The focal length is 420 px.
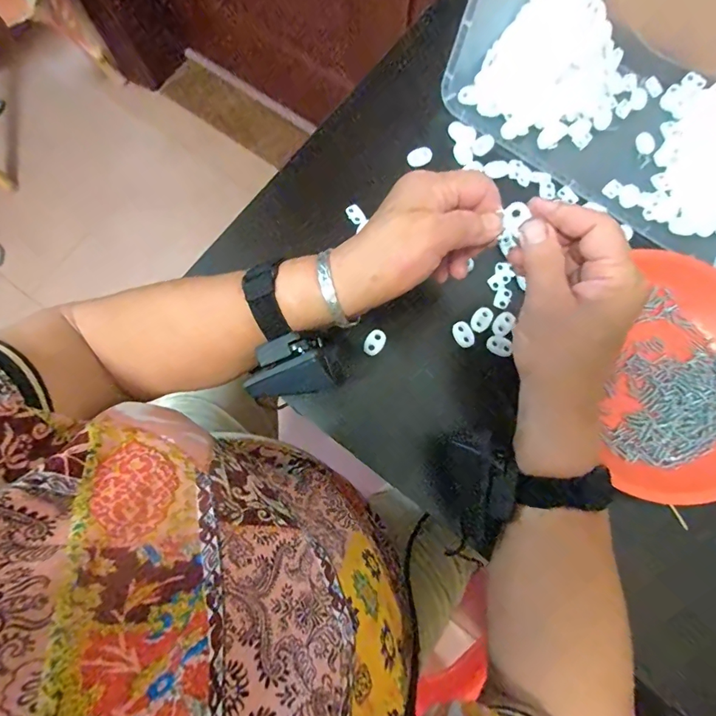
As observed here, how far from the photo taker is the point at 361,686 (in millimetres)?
219

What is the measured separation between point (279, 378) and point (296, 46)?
142.4 centimetres

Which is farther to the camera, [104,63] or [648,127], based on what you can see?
[104,63]

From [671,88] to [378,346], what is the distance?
371 millimetres

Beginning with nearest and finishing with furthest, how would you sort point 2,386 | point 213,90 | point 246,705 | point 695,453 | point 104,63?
point 246,705, point 2,386, point 695,453, point 104,63, point 213,90

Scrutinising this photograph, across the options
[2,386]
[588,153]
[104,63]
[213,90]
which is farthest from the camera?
[213,90]

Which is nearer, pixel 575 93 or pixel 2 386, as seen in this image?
pixel 2 386

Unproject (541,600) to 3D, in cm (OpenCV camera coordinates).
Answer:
(12.3, 16.3, 28.4)

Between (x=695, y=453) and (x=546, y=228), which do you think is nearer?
(x=546, y=228)

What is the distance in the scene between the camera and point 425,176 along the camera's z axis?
258 millimetres

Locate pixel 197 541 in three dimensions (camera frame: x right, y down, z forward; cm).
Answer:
(-8.6, 9.9, 22.8)

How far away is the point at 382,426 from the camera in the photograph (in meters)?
0.344

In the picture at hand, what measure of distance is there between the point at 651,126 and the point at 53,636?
558 millimetres

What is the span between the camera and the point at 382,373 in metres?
0.354

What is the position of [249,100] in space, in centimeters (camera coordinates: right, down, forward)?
(-35.3, -83.7, 137.6)

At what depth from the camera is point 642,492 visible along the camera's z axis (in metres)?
0.312

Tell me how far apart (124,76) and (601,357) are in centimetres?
157.1

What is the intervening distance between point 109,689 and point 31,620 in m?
0.041

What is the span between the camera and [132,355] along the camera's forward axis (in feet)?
0.988

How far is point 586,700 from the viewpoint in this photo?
0.795ft

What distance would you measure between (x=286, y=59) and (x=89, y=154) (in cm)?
67.5

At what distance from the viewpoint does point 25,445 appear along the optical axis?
229mm

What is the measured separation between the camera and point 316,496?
35.6 cm
